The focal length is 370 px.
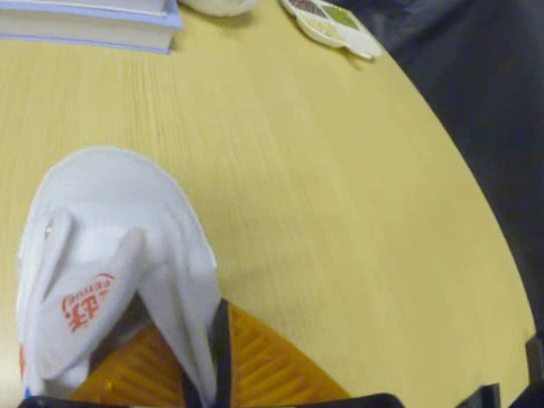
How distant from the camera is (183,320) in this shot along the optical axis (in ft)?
0.385

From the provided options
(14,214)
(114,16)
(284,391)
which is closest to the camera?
(284,391)

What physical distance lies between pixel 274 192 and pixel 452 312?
195 mm

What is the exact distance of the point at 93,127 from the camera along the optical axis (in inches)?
8.81

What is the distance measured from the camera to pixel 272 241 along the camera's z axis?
0.237 metres

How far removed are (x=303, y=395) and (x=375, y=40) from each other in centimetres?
64.5

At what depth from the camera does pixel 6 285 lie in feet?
0.476

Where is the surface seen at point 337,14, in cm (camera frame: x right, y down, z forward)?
(12.0, -35.2, 52.5)

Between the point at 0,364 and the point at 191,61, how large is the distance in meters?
0.315

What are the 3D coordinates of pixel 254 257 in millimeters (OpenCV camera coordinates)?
(-10, 38, 224)

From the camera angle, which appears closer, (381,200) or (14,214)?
(14,214)

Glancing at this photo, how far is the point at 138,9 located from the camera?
0.261 metres

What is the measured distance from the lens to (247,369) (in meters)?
0.102

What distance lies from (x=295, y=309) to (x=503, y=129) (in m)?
0.872

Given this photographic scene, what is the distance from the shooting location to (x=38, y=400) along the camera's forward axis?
0.211ft

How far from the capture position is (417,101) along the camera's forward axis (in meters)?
0.497

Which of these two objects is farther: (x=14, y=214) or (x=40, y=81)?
(x=40, y=81)
